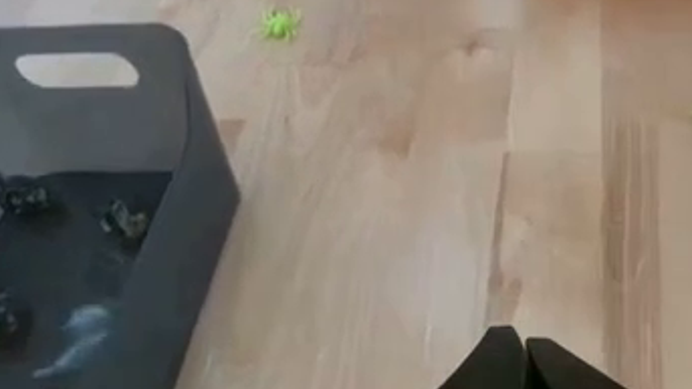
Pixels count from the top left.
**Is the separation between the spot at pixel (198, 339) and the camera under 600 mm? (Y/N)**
Y

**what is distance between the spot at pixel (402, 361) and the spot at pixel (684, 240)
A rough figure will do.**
About 131 mm

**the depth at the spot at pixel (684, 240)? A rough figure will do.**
About 261 mm

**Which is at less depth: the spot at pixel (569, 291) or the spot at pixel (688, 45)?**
The spot at pixel (569, 291)

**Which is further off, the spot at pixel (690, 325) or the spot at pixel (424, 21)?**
The spot at pixel (424, 21)

